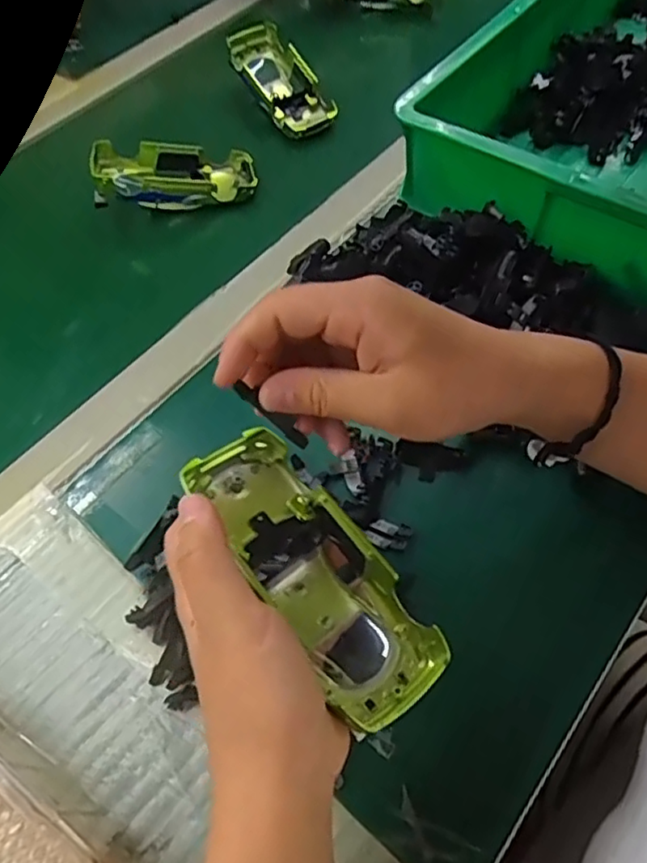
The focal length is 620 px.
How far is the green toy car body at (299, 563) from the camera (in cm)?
27.2
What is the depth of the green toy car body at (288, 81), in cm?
58.0
